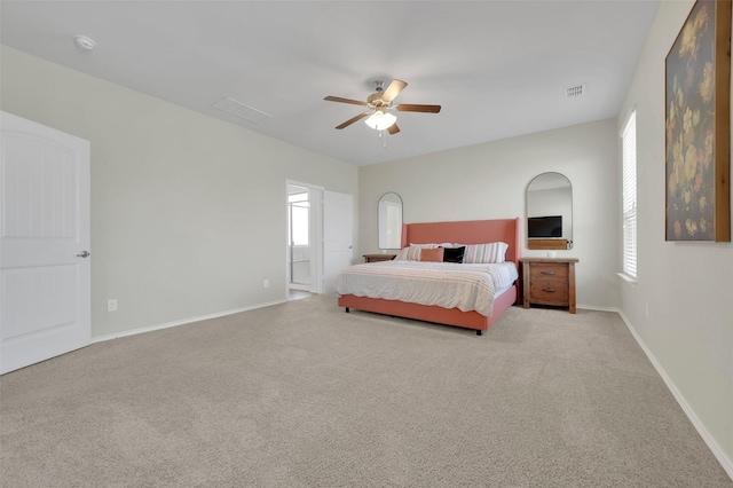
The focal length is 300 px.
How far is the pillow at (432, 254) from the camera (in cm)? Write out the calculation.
Endpoints: (420, 254), (443, 254)
Actual span: about 37.5 cm
Apparent span = 443 - 420 = 23 px
Distance from the camera = focal length * actual span / apparent span = 300 * 37.5 / 23 = 489.1 cm
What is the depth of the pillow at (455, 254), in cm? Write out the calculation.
Endpoints: (443, 254), (464, 254)
Actual span: about 34.6 cm
Apparent span = 464 - 443 = 21 px
Distance from the camera = focal length * actual span / apparent span = 300 * 34.6 / 21 = 494.3 cm
